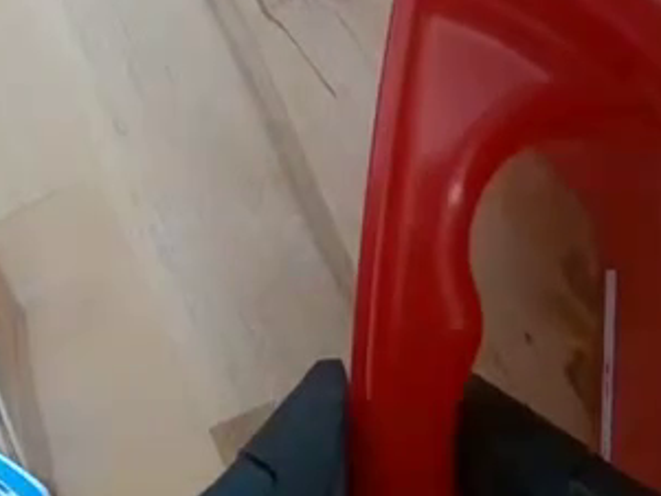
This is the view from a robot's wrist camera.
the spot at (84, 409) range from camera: 159 millimeters
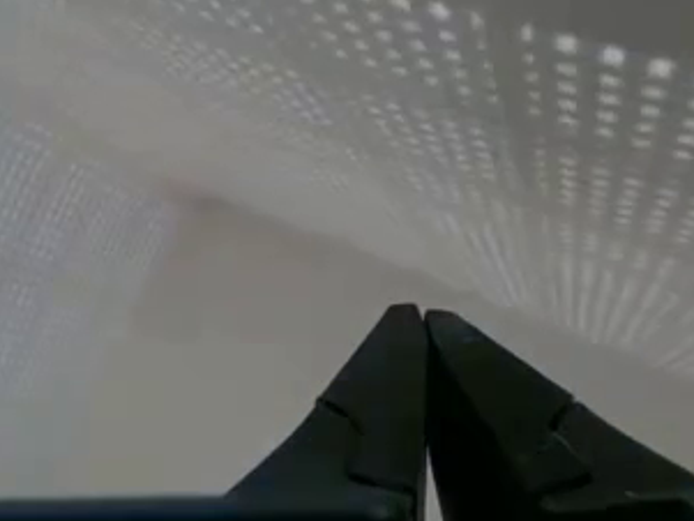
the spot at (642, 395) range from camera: 217 millimeters
